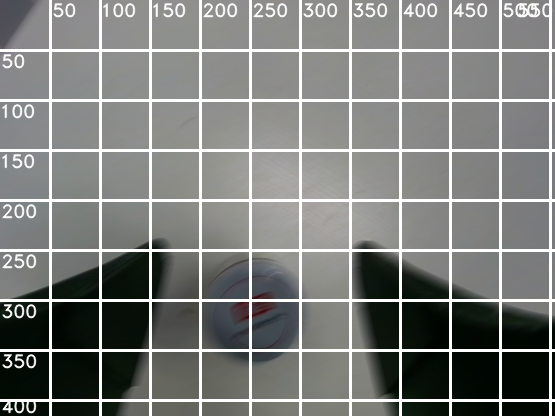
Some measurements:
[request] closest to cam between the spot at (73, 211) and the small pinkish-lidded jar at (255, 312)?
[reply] The small pinkish-lidded jar at (255, 312).
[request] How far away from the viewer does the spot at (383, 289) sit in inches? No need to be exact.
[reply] 4 inches.
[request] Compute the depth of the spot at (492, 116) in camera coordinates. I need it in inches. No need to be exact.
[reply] 13 inches.
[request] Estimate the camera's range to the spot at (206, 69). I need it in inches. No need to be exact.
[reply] 12 inches.
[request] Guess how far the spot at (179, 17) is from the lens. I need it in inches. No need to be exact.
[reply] 12 inches.
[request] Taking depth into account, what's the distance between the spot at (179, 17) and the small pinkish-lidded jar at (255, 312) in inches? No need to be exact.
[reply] 11 inches.
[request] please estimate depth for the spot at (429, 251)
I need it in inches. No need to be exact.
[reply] 12 inches.
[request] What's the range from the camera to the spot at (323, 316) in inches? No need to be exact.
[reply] 12 inches.
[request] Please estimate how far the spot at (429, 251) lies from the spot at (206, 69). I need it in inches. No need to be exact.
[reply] 10 inches.
